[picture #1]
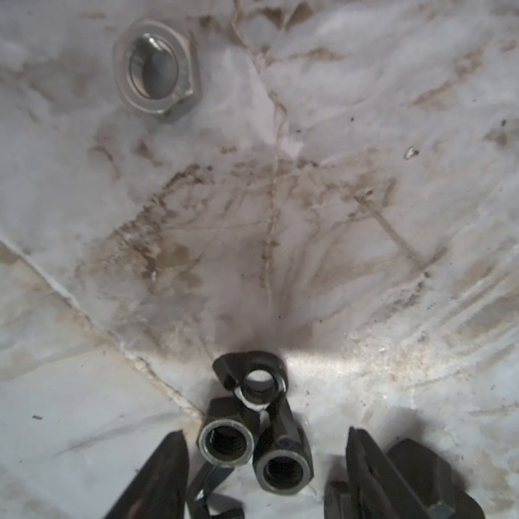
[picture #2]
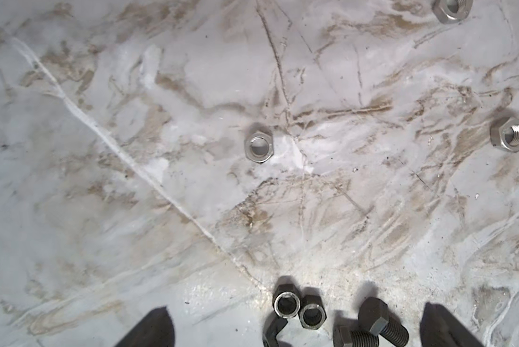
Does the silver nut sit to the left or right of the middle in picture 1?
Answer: left
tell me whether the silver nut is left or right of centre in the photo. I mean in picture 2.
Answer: right
